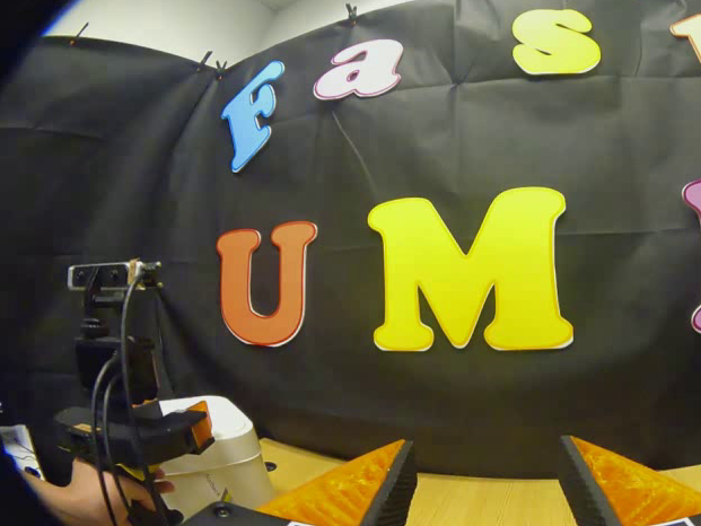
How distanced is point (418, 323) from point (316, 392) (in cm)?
30.9

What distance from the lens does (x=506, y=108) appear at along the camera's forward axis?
60.8 cm

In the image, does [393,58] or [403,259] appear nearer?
[403,259]

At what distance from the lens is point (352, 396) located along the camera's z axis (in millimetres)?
717

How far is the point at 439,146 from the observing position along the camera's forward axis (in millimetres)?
667

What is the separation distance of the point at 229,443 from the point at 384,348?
36.6 cm

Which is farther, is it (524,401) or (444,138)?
(444,138)

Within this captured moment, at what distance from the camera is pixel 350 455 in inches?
29.86

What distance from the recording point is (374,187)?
72.9 centimetres

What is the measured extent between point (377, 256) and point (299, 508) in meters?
0.621

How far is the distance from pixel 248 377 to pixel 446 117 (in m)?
0.810

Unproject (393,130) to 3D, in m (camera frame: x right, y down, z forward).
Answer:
(0.072, -0.319, 0.731)

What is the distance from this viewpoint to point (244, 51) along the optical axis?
3.830 feet

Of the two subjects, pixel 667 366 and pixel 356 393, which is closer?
pixel 667 366

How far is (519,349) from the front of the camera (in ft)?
1.780

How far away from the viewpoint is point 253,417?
2.885ft

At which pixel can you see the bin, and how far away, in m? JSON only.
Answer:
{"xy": [221, 459], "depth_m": 0.401}

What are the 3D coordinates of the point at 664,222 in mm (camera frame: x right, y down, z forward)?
(501, -88, 427)
